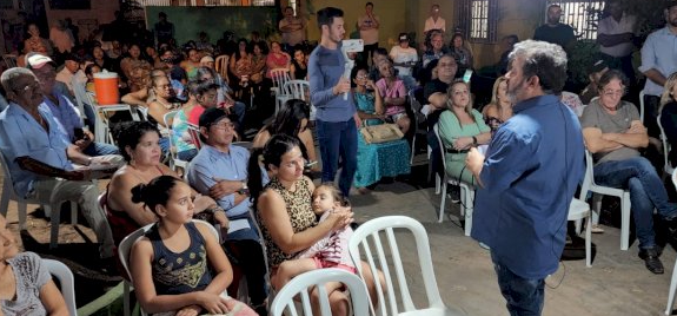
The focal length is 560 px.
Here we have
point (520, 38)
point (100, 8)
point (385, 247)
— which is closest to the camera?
point (385, 247)

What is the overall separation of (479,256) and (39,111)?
367 centimetres

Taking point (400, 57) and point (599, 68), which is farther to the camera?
point (400, 57)

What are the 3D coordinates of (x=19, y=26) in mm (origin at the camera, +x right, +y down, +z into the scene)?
(-8057, -3319, 14791)

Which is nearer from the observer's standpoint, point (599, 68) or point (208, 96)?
point (208, 96)

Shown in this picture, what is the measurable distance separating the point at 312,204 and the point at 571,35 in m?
6.64

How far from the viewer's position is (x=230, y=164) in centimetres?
386

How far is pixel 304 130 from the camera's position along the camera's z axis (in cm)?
481

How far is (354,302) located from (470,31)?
39.3 feet

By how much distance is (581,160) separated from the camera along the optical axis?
2.62m

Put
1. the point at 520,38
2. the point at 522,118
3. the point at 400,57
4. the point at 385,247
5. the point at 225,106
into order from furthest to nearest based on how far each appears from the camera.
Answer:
the point at 520,38 → the point at 400,57 → the point at 225,106 → the point at 385,247 → the point at 522,118

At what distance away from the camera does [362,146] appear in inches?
234

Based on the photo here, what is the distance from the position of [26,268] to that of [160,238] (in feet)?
1.80

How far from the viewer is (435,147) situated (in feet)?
18.7

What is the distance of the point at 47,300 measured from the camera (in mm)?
2464

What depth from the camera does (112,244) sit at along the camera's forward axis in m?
3.91

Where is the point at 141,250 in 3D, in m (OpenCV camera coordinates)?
(-0.90, 0.42, 2.62)

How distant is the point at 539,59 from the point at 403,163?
3.75 meters

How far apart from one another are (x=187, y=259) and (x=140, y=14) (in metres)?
16.1

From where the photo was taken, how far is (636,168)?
429 centimetres

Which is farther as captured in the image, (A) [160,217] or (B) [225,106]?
(B) [225,106]

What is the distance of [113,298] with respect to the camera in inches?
139

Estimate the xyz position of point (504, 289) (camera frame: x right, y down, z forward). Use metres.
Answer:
(0.85, 0.67, 2.80)
